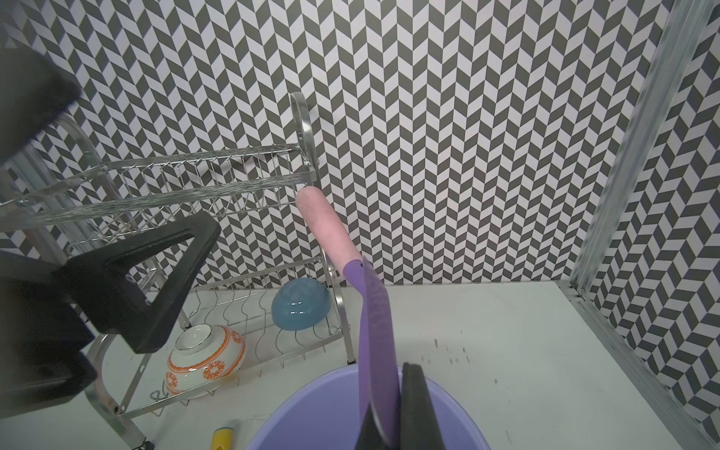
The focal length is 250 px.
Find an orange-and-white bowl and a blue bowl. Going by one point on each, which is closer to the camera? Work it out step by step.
Orange-and-white bowl: at (206, 358), depth ≈ 37.8 cm
Blue bowl: at (300, 304), depth ≈ 47.3 cm
Depths: 37.8 < 47.3
Closer to the camera: orange-and-white bowl
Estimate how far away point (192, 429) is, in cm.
38.2
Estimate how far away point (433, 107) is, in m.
0.458
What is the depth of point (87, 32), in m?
0.412
